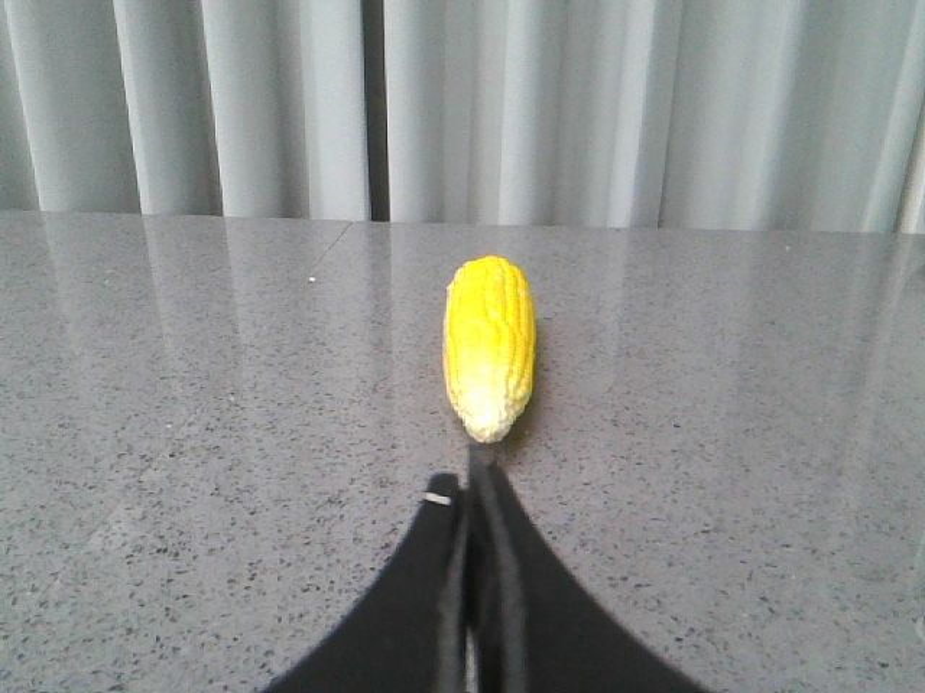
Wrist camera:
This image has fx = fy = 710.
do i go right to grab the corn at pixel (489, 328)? Yep.
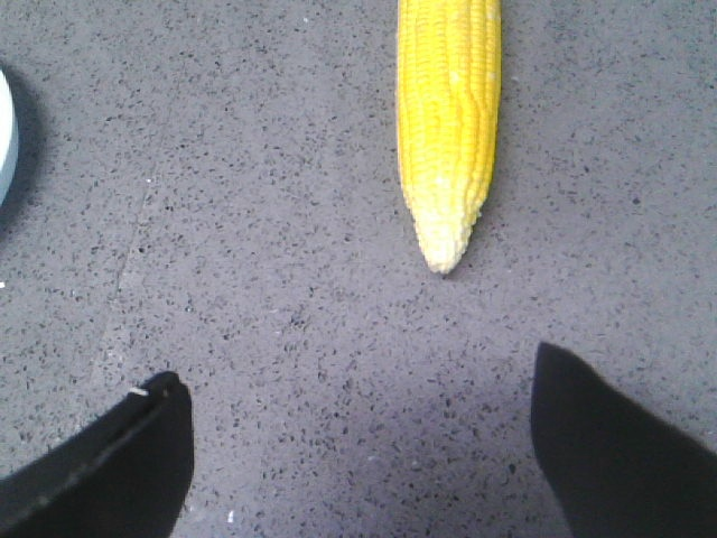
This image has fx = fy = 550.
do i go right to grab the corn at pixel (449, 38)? Yep.
